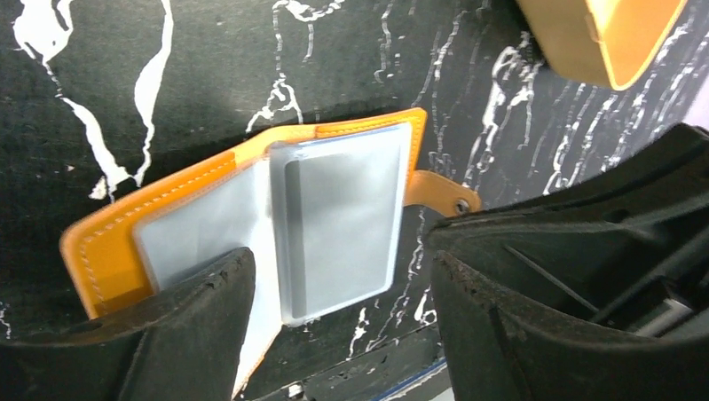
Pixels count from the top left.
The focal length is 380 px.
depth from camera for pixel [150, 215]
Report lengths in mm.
Its depth is about 109 mm.
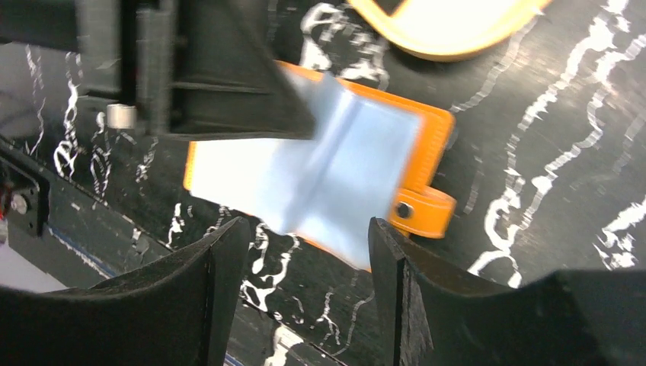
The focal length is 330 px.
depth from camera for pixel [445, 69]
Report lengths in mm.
Its depth is about 171 mm.
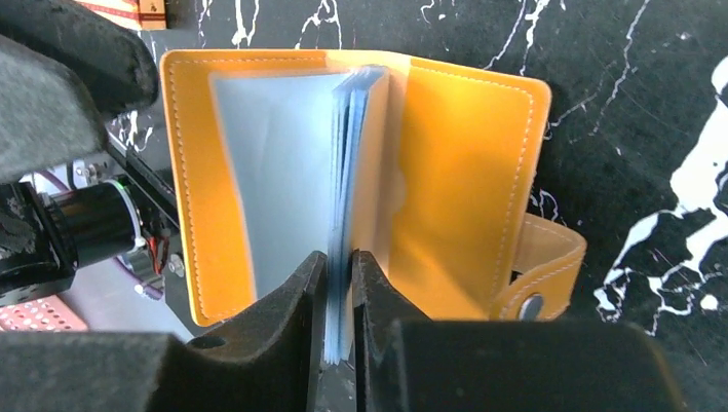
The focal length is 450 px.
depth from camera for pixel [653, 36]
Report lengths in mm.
Its depth is about 120 mm.
